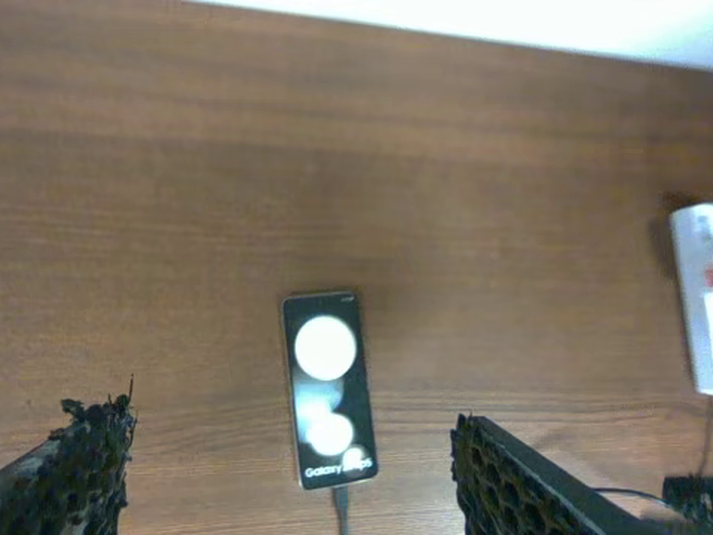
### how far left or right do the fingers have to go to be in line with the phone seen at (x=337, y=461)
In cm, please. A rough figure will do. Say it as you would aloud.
right three centimetres

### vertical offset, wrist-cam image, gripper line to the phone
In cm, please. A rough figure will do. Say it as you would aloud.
down twenty-six centimetres

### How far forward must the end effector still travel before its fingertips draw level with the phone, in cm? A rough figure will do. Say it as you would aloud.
twenty-three centimetres

